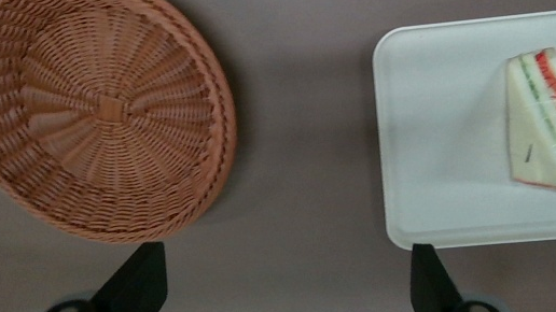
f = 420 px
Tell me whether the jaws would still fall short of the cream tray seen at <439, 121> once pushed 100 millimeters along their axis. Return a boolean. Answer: True
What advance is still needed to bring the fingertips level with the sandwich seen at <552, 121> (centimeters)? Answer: 22.8 centimeters
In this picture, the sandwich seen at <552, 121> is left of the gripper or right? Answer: Right
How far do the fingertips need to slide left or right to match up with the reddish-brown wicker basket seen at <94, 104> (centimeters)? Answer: Left 24.0 centimeters
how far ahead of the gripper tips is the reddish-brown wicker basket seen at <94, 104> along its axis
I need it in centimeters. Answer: 30.5 centimeters
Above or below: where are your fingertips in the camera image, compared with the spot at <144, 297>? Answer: Above
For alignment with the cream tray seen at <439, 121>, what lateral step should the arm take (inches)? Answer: Right 5.6 inches
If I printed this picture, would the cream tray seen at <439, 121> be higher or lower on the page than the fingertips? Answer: Higher
